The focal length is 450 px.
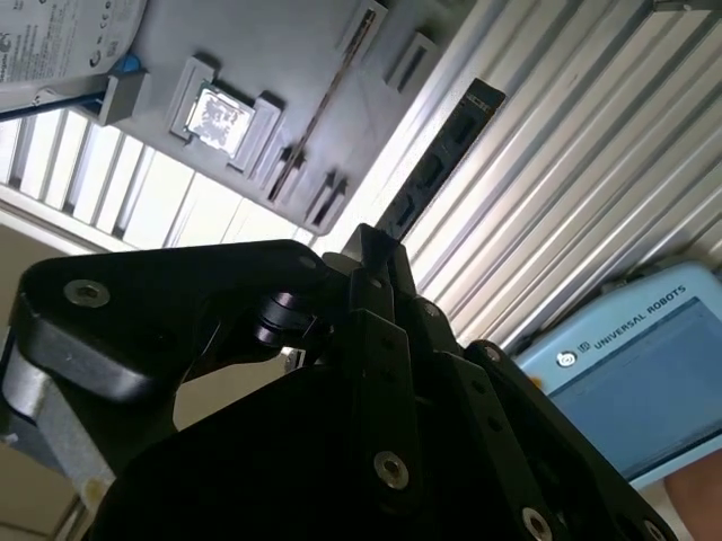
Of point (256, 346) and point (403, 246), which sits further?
point (403, 246)

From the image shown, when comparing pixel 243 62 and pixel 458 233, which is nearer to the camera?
pixel 243 62

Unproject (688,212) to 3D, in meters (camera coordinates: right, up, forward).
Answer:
(0.255, 0.045, 0.343)

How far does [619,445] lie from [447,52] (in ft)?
1.303

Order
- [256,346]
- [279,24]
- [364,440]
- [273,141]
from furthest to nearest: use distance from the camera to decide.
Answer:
[273,141], [279,24], [256,346], [364,440]

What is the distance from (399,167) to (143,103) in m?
0.182

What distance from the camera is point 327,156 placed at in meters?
0.316

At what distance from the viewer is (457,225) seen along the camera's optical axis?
351mm

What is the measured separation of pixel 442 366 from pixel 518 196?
10.81 inches

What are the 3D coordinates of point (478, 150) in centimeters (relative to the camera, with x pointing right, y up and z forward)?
(8.6, 8.6, 32.1)

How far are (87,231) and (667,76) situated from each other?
44.1 cm

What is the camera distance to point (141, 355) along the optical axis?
0.068m

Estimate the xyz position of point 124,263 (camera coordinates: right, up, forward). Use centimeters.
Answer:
(-4.4, 0.1, 8.2)

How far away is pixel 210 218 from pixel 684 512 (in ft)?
2.396

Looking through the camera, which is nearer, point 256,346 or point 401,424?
point 401,424

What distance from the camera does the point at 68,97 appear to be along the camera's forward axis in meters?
0.241

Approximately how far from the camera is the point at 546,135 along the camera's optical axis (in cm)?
31.5

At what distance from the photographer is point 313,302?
10.6cm

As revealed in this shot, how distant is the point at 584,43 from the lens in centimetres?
28.5

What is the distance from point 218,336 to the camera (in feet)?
0.310

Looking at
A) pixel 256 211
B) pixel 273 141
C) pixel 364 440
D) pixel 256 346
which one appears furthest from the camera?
pixel 256 211

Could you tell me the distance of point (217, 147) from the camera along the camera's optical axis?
0.303 metres

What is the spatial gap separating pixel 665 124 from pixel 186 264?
0.347 metres
